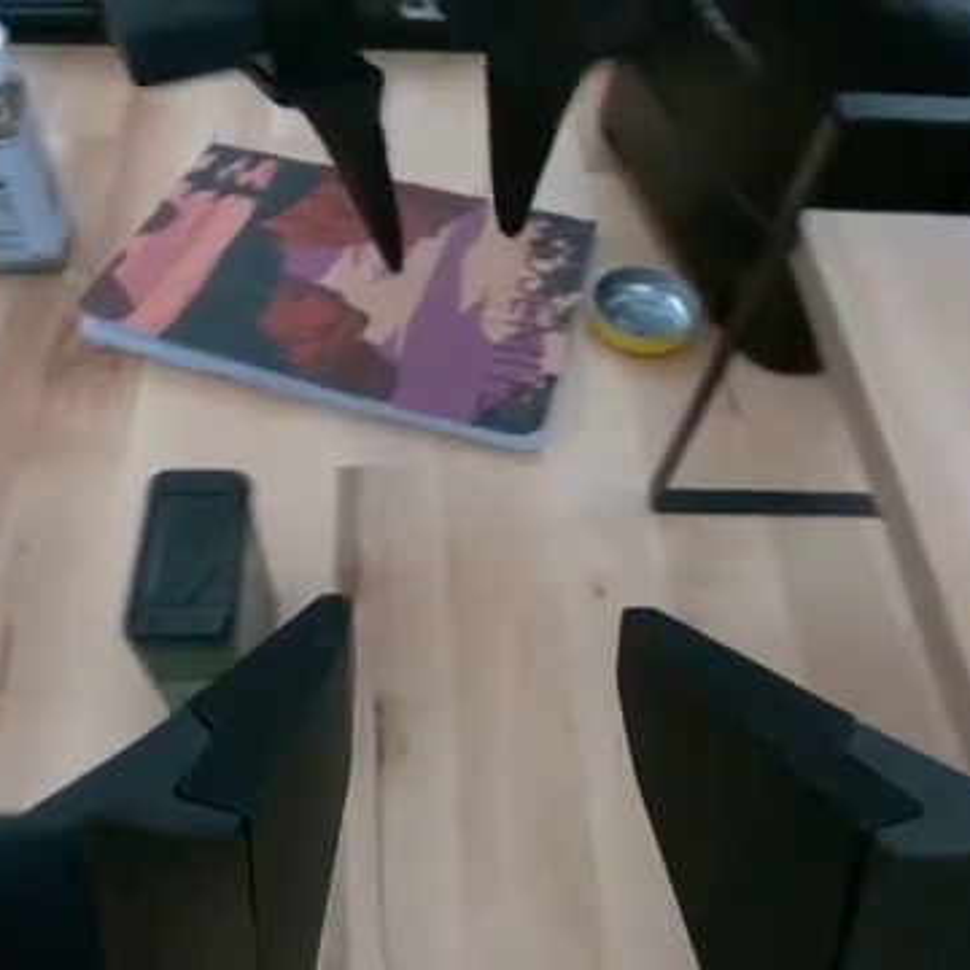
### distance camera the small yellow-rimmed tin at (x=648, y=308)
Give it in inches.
Roughly 16.6 inches

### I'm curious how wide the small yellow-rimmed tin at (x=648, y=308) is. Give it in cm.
Roughly 5.4 centimetres

